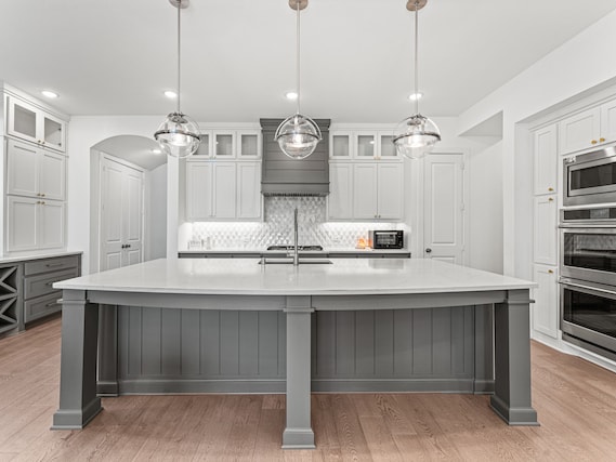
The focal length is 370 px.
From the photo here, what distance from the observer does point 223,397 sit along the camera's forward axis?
2.49 m

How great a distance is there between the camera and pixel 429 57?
138 inches

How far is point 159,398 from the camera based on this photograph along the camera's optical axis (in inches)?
97.2

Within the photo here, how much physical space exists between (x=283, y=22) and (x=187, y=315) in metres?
2.32

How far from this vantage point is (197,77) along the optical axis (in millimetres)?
3915

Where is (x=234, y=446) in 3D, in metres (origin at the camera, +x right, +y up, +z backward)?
(-0.38, -1.12, -1.94)

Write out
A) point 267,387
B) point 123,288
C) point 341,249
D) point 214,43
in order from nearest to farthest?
point 123,288
point 267,387
point 214,43
point 341,249

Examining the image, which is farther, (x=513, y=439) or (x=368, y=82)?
(x=368, y=82)

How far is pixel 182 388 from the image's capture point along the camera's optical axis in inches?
99.1

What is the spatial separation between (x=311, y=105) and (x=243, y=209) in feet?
5.71

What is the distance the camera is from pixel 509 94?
13.5 ft

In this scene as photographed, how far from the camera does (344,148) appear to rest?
18.0 feet

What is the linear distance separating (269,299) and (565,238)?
9.79ft

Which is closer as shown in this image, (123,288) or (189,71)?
(123,288)

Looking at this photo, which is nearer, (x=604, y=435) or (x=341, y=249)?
(x=604, y=435)

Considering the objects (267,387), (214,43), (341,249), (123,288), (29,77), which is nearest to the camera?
(123,288)

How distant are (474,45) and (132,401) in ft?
12.7

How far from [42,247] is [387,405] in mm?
4629

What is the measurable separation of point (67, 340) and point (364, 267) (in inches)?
76.7

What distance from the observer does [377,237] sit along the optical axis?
17.4 feet

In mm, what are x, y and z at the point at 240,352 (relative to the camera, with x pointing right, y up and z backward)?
(-454, -819, -2514)

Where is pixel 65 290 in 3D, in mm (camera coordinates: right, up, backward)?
(-1362, -335, -2076)

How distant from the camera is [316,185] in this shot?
206 inches
